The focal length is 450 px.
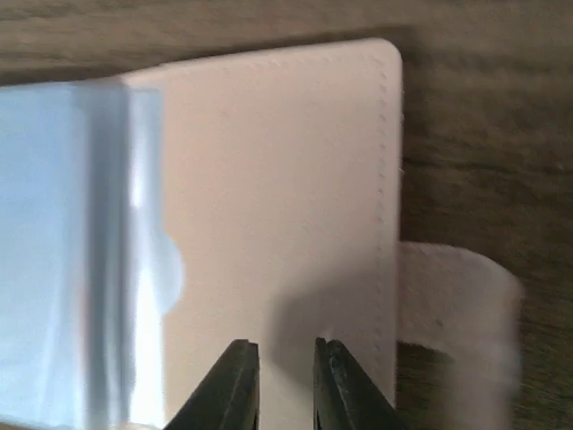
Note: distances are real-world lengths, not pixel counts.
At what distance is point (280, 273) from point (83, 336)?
2.32 inches

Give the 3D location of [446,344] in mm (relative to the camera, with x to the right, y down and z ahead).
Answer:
(35, 28, 99)

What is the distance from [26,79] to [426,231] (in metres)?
0.13

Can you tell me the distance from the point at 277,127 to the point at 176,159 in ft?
0.09

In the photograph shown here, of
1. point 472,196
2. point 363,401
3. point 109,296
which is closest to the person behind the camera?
point 363,401

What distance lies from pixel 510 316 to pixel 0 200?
5.18 inches

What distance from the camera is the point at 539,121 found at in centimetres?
8.9

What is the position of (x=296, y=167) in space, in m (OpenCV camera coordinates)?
(0.002, -0.011, 0.100)

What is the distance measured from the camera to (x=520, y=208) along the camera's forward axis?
92 millimetres

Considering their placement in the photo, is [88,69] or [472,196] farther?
[88,69]

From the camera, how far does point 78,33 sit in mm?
132

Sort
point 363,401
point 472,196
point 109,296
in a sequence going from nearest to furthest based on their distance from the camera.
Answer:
point 363,401 → point 472,196 → point 109,296

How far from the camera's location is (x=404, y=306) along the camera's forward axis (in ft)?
0.33

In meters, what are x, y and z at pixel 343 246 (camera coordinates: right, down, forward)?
(0.013, 0.007, 0.098)

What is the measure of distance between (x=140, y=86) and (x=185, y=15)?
0.075ft

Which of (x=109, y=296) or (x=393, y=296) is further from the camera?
(x=109, y=296)

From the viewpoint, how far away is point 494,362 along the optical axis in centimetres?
9.5

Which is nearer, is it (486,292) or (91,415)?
(486,292)

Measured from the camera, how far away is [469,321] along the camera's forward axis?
0.317 feet

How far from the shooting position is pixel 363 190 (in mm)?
96

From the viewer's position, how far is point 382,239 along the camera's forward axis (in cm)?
9.6

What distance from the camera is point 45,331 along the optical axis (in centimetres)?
12.1

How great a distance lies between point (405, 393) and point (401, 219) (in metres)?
0.04
